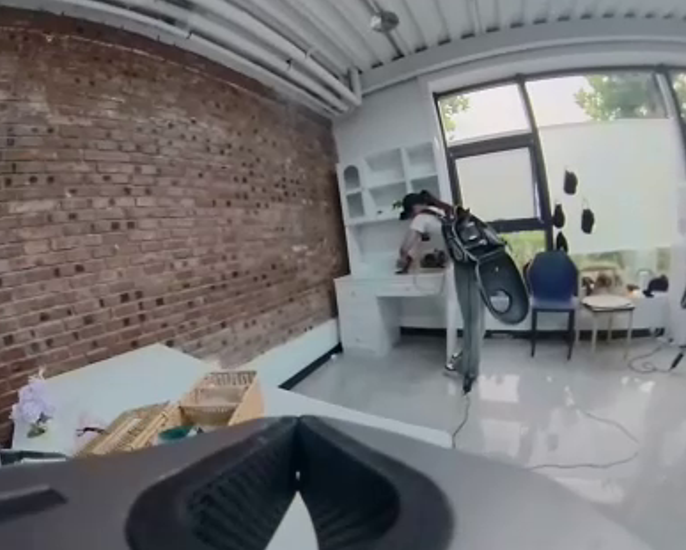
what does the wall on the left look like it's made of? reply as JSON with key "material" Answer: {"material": "brick"}
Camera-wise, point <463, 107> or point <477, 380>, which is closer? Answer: Point <477, 380>.
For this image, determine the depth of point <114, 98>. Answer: 0.92 m.
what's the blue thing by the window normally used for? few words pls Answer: sitting on
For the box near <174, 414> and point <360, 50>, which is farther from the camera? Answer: Point <360, 50>.
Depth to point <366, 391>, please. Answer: 1.86 m.
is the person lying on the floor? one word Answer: No
